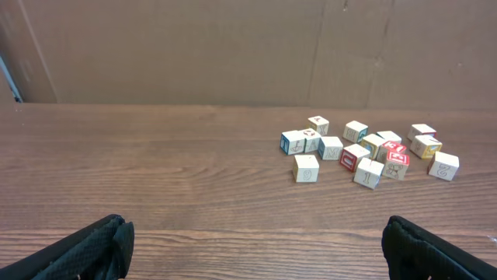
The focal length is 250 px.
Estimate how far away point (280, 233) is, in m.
0.294
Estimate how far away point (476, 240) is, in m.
0.291
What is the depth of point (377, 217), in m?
0.318
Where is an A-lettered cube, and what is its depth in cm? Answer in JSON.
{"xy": [444, 163], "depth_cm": 37.3}
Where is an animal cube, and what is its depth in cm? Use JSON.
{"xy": [306, 166], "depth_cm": 36.0}
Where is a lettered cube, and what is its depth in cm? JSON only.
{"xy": [354, 152], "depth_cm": 38.8}
